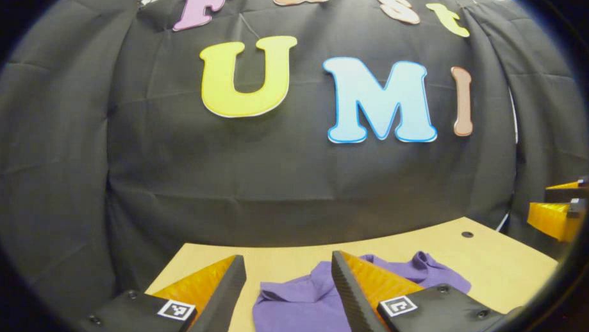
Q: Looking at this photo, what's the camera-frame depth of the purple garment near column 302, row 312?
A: 32.9 centimetres.
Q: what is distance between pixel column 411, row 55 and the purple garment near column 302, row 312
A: 101.6 centimetres.
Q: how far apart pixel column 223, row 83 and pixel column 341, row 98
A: 43.1 centimetres.
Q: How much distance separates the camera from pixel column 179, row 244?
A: 71.5 centimetres.
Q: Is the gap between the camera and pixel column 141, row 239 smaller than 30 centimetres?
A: No.
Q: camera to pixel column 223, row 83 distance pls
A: 67.5 centimetres.
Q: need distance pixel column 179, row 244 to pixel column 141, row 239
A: 24.4 centimetres.
